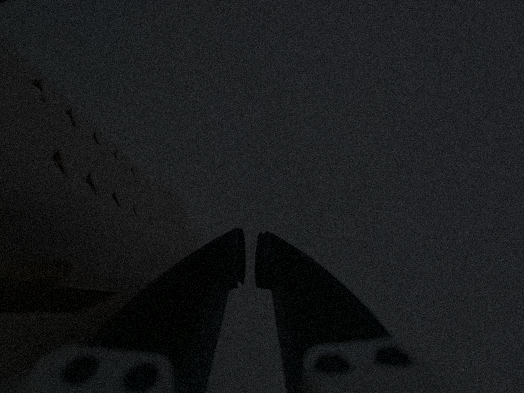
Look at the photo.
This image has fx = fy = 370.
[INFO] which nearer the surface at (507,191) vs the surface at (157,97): The surface at (507,191)
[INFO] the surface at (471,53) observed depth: 24 cm
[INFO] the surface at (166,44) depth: 27 cm
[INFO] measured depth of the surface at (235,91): 25 cm
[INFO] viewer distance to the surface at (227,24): 27 cm
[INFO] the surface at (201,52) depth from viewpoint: 27 cm
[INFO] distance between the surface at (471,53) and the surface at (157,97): 21 cm
